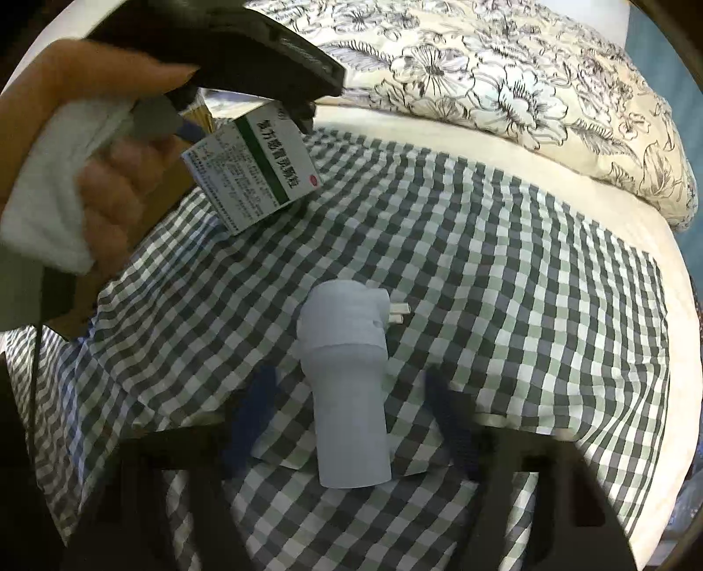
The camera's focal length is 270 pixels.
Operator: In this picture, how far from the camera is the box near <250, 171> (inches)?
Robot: 6.4 in
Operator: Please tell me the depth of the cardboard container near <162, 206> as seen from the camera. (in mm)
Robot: 216 mm
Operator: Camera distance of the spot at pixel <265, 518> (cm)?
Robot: 9.9 cm
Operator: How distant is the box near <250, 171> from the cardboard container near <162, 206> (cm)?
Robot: 13.3 cm
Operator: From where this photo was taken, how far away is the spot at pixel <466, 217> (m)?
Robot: 0.188 m
